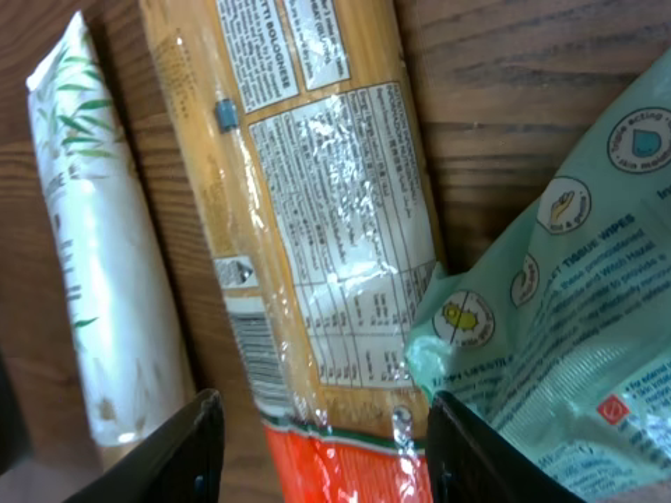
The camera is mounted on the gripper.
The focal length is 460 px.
Q1. camera to the surface at 512,280 distance pls
Give it in meters. Reply in plain English.
A1. It's roughly 0.103m from the lens.

Q2. What is the distance between the camera and the surface at 487,180? Give it in meters. Reply in plain English.
A2. It's roughly 0.131m from the lens.

Q3. Which is closer to where the photo was taken from, the surface at 153,101 or the surface at 364,57? Reply in plain English.
A3. It's the surface at 364,57.

